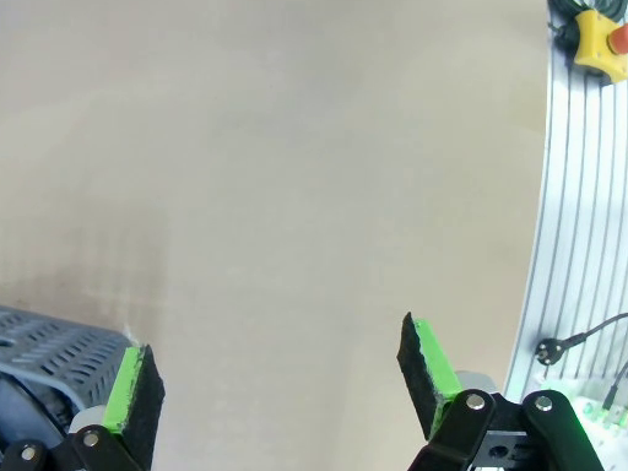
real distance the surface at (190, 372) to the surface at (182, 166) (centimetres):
15.5
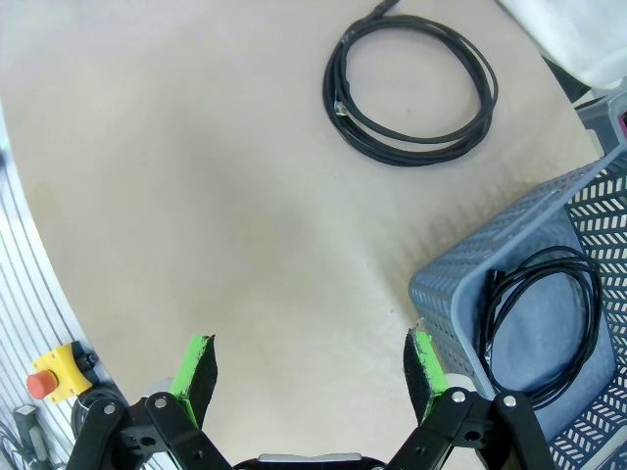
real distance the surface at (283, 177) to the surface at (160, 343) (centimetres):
19.4
